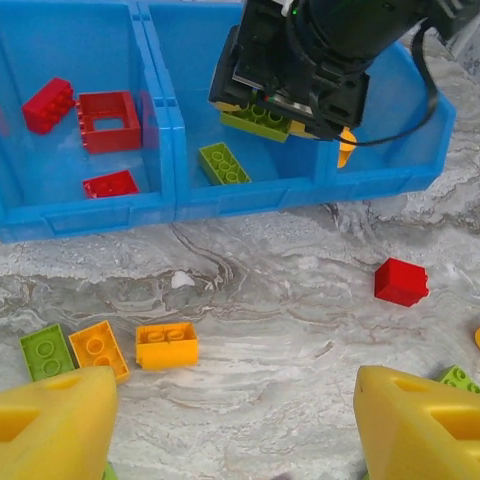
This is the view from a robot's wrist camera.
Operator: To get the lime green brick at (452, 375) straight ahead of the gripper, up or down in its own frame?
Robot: down
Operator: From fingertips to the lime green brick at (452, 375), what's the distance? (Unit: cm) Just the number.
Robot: 33.4
